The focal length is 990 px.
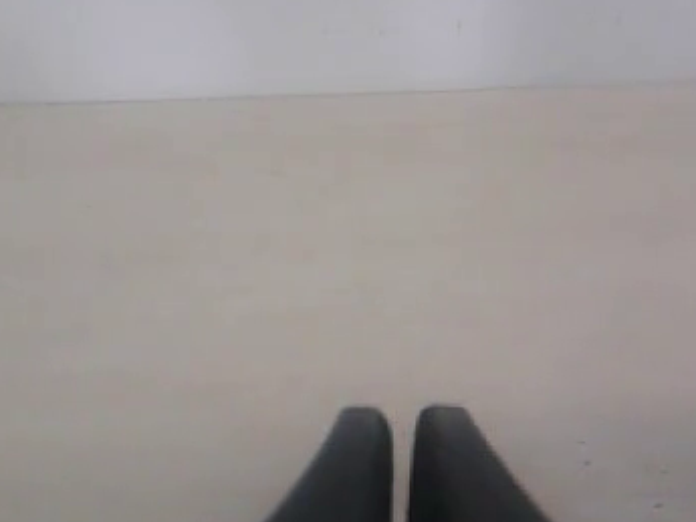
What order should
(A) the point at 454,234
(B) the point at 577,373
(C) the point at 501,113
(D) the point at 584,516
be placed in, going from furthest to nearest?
(C) the point at 501,113 > (A) the point at 454,234 > (B) the point at 577,373 > (D) the point at 584,516

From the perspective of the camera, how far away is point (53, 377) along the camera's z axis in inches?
14.33

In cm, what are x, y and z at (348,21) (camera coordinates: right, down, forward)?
(0.0, -14.6, 60.6)

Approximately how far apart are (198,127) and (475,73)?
0.590ft

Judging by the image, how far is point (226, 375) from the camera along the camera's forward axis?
14.19 inches

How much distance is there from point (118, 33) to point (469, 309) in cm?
32.0

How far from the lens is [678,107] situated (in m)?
0.586

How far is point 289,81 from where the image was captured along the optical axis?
2.048 feet

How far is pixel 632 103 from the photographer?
0.596m

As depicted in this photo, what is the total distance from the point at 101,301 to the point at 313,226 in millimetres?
103

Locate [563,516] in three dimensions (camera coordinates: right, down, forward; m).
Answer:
(0.064, 0.076, 0.291)

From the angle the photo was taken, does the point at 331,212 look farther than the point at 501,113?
No

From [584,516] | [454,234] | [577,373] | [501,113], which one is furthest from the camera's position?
[501,113]

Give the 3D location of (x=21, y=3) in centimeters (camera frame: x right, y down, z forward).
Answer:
(-18.8, -15.0, 59.2)

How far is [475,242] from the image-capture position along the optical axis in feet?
1.454

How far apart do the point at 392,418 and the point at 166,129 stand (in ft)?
1.589

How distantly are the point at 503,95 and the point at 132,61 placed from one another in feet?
0.747

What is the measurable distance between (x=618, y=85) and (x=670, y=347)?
30.5cm

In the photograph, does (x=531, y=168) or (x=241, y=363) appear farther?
(x=531, y=168)

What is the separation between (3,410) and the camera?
35.0cm

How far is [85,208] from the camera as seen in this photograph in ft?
1.599

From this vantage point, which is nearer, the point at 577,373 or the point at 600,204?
the point at 577,373

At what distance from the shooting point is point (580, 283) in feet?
1.343
